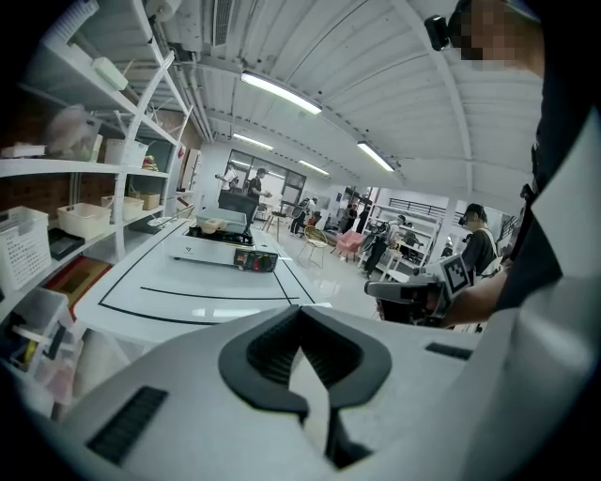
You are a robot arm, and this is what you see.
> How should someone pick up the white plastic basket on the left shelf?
Lift it with both hands.
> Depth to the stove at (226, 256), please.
About 40 cm from the camera.
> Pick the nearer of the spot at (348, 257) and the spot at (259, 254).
The spot at (259, 254) is closest.
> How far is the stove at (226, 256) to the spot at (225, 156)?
Best guess: 568 cm.
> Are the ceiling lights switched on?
Yes, the long ceiling lights are glowing.
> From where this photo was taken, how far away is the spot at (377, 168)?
It's about 364 cm away.
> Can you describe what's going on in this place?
This is a wide, fisheye view of a bright white workshop-like room with several people spread around it. A white table with black lines holds a portable stove-like appliance, and shelves of baskets and boxes stand on the left. A dark gripper is in the foreground, and someone with a blurred face is close by on the right.
